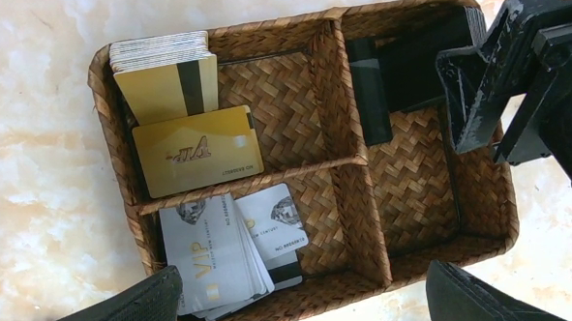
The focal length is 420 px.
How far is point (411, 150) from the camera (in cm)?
37.0
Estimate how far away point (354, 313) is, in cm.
37.0
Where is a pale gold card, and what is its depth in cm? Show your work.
Location: (198, 151)
Endpoints: (141, 163), (255, 137)
Size in pixels = sqrt((255 - 141)^2 + (163 - 137)^2) = 117 px
Actual size ≈ 8.8 cm
Distance = focal length * actual size / size in pixels = 420 * 8.8 / 117 = 31.6 cm
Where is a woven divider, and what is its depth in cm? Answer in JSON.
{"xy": [404, 204], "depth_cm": 37.2}
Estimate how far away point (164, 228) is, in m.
0.311
